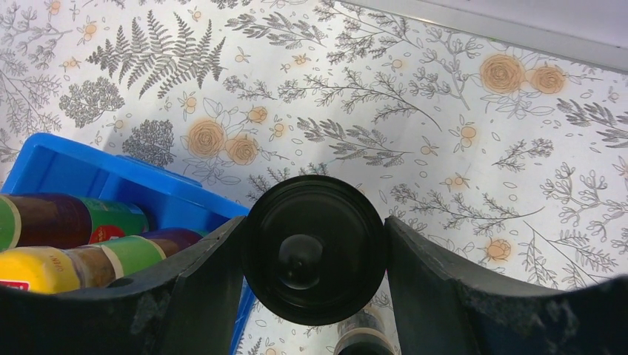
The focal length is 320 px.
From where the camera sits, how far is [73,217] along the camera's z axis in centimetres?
21.2

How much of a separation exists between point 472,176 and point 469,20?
156 mm

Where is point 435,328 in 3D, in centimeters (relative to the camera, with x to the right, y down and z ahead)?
(3.0, 3.7, 8.0)

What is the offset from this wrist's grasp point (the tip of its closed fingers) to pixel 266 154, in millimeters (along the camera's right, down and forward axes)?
(-48, -44, 160)

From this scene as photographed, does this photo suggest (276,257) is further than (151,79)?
No

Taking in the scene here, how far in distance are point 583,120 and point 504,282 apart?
0.298 meters

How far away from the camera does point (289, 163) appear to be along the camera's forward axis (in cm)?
30.6

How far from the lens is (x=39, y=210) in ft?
0.635

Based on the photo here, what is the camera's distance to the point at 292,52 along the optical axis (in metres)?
0.324

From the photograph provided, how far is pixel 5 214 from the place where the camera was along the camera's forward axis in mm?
175

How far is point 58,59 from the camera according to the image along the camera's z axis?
353 millimetres

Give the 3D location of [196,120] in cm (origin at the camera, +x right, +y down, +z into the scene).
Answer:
(-12.2, -6.2, 32.3)

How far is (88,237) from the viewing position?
221mm

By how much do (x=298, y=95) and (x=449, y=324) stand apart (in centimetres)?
27.5

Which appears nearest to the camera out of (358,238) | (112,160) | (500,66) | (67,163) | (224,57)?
(358,238)

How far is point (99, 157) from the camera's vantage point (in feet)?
0.772

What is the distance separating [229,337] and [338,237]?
5.4cm

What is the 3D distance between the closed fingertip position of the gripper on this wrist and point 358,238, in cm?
2.8

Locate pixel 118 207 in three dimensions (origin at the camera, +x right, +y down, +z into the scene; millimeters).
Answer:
(-164, 22, 261)

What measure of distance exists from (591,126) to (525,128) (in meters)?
0.055

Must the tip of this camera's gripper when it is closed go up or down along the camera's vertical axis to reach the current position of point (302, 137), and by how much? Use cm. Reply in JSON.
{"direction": "up", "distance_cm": 6.1}

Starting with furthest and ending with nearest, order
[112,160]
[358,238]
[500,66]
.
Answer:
[500,66] → [112,160] → [358,238]

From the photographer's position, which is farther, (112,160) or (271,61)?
(271,61)

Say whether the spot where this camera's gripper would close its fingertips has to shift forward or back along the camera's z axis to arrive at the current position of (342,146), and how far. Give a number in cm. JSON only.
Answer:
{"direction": "forward", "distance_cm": 15.4}

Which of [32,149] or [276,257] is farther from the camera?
[32,149]

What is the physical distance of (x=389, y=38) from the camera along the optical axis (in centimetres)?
31.5

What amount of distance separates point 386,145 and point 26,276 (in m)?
0.260
